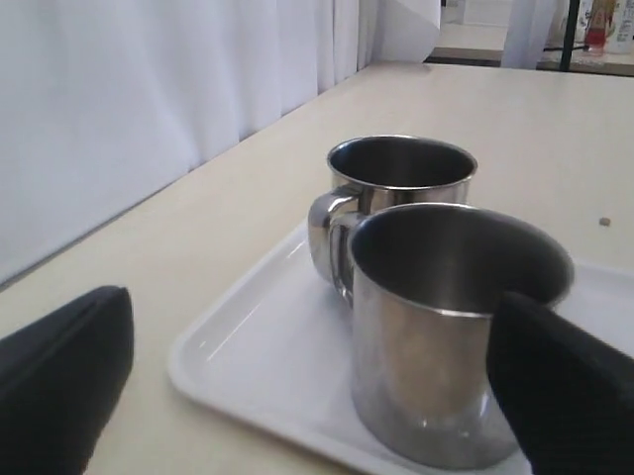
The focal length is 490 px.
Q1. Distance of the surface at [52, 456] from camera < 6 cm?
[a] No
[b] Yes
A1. [a]

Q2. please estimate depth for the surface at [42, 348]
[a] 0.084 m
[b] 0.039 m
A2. [a]

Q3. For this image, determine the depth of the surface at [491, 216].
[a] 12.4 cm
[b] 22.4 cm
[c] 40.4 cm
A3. [b]

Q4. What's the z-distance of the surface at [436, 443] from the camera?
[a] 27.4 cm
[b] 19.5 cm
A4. [b]

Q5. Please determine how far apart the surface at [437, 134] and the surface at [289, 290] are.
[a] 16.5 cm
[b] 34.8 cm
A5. [b]

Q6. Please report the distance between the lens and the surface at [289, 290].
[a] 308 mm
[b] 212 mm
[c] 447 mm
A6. [a]

